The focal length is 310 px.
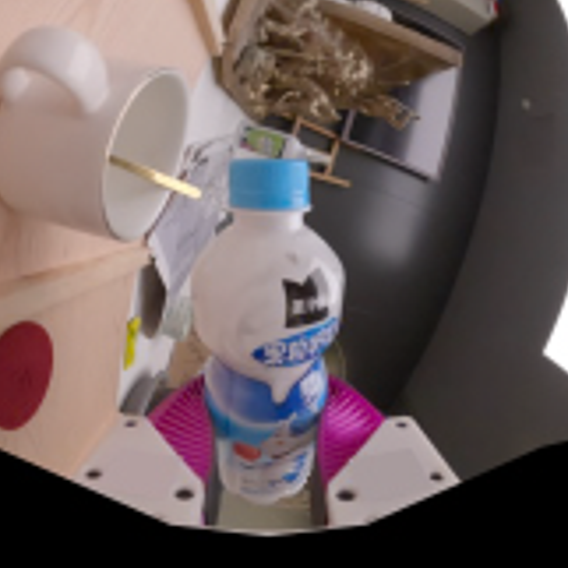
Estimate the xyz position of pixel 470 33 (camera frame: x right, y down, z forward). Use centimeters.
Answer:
(194.1, -240.6, 177.9)

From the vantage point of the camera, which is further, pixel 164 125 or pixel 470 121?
pixel 470 121

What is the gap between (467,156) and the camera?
226.5 cm

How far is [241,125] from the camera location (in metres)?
0.654

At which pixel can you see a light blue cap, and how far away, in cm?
(269, 185), 8.4 cm

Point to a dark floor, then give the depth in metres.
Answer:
(403, 220), 2.444 metres

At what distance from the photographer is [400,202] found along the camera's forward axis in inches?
94.34

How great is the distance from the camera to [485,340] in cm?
207.6

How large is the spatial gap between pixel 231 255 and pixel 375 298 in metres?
2.691

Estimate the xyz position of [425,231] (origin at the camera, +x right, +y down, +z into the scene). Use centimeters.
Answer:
(124.0, -43.9, 247.3)

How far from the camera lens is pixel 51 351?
0.186 metres

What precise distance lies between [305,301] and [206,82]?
38.9 centimetres

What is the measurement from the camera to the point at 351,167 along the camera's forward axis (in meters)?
2.300

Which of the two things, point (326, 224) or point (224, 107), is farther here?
point (326, 224)

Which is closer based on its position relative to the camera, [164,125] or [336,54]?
[164,125]

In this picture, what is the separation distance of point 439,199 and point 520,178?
2.716ft

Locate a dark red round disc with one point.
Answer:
(15, 372)

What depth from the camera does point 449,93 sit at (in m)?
2.012

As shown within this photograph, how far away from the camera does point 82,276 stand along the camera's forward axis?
0.645 ft

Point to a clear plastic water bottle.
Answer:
(269, 340)

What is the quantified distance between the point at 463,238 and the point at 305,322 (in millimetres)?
2974

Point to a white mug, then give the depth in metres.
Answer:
(93, 139), 0.078 metres
